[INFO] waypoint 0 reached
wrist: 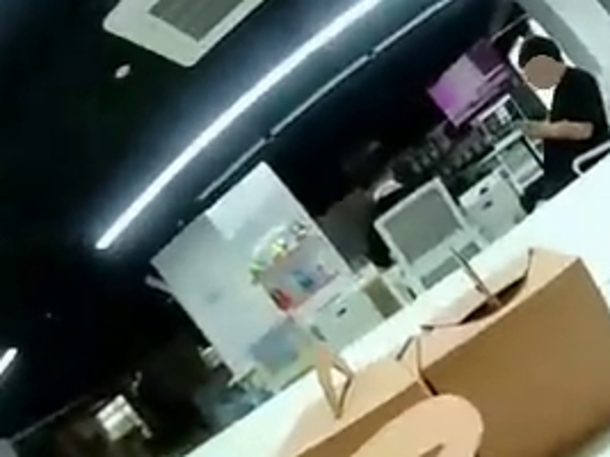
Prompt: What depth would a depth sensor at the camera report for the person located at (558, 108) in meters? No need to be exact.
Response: 2.1 m.

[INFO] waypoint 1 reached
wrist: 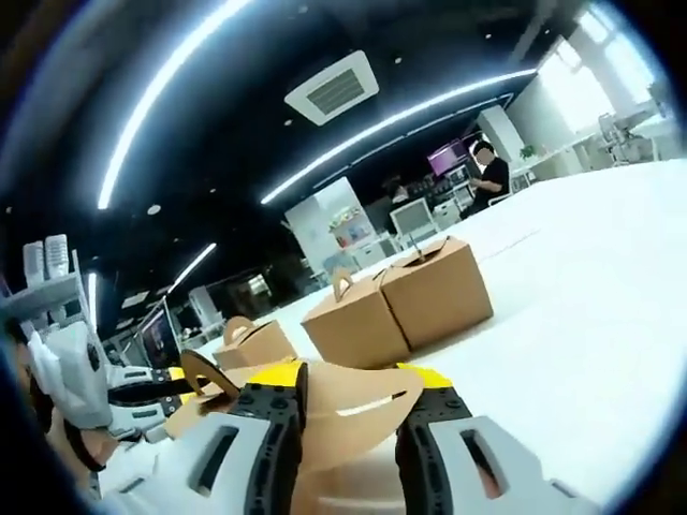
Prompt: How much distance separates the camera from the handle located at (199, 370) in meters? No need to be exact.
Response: 0.1 m.

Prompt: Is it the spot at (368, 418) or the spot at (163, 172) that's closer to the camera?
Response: The spot at (368, 418).

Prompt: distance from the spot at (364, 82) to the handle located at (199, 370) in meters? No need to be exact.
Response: 2.7 m.

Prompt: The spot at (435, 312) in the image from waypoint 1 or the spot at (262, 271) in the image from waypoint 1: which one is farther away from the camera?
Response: The spot at (262, 271) in the image from waypoint 1.

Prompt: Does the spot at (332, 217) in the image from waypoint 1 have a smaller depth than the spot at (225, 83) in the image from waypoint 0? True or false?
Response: False.

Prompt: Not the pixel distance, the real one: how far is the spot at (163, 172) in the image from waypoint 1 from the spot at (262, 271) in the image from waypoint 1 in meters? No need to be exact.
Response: 3.3 m.

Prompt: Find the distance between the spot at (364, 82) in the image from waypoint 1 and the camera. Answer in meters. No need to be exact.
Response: 1.9 m.

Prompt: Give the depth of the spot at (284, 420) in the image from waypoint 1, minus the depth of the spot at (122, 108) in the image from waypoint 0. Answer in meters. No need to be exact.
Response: -2.8 m.

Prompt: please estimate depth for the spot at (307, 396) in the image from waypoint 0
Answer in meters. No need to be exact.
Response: 0.8 m.

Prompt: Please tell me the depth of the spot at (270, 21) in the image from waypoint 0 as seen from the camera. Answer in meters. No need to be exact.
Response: 3.2 m.

